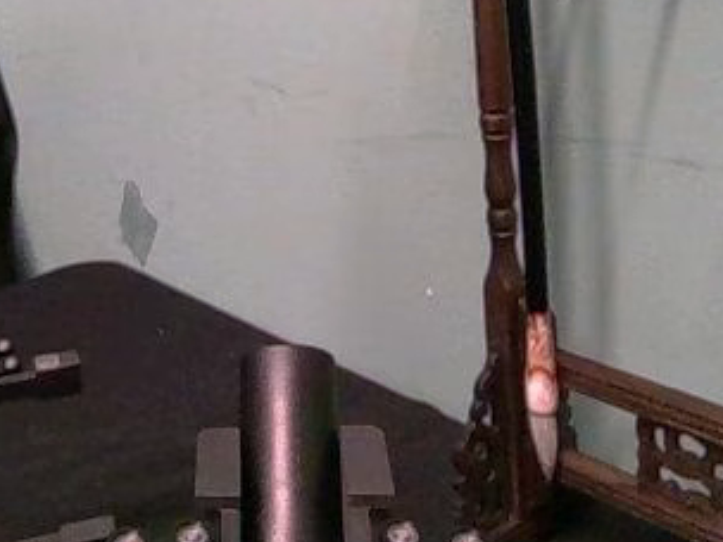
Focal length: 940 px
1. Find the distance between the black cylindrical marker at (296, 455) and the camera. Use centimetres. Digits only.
15.1
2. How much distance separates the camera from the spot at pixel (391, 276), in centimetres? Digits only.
55.4
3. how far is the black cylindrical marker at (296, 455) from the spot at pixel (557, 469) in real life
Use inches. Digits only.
10.9
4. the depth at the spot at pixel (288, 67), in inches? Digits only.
21.8
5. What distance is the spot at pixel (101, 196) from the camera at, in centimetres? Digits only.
81.1
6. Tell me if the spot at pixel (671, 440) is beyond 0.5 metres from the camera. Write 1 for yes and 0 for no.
0
